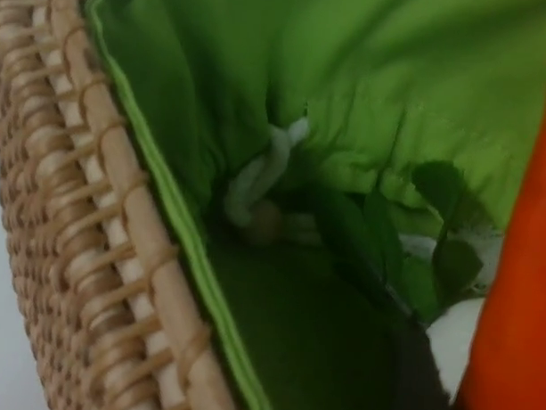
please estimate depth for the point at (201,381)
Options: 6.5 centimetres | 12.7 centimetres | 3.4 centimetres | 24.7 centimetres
12.7 centimetres

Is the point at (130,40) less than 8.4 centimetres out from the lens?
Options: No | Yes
No

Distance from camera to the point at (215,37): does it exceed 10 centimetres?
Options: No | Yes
Yes

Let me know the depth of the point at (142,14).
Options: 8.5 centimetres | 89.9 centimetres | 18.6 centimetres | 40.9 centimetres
18.6 centimetres

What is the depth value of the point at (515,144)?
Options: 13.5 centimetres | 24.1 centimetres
24.1 centimetres

